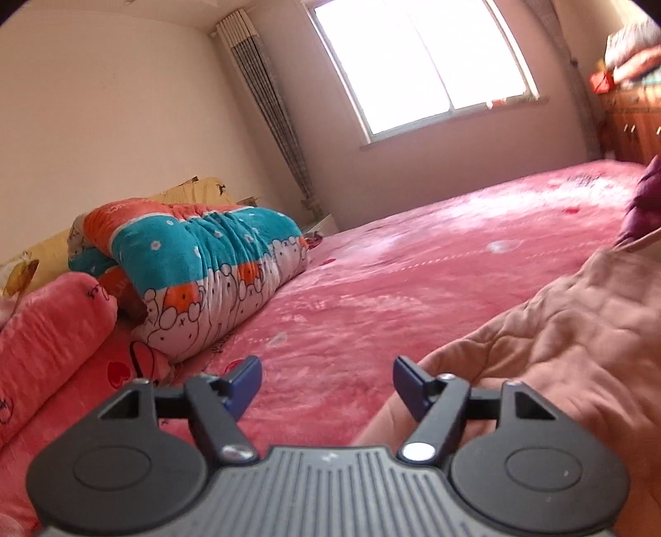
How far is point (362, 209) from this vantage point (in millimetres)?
2185

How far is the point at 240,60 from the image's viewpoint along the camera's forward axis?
5.828ft

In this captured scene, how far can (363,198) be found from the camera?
2146mm

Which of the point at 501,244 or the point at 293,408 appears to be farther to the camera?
the point at 501,244

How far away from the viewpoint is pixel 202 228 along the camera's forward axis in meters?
0.76

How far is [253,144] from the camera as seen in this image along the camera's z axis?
6.812 ft

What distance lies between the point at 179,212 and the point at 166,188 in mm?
709

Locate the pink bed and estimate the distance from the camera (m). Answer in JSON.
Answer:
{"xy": [413, 281], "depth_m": 0.598}

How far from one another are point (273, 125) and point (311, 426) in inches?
84.73

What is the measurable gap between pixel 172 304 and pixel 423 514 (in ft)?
1.99

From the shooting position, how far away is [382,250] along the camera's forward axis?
91.8 centimetres

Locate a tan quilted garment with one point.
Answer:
[550,355]

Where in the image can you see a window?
(417, 66)

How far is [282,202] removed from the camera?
2243 millimetres

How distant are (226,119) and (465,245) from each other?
1919 millimetres

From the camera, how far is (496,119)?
1633mm

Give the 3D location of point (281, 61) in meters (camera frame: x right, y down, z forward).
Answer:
(-0.360, -1.725, 1.845)

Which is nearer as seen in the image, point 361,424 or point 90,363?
point 361,424

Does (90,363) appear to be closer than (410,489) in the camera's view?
No

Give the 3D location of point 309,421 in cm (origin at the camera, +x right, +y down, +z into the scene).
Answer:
(-2.5, 16.8, 37.1)
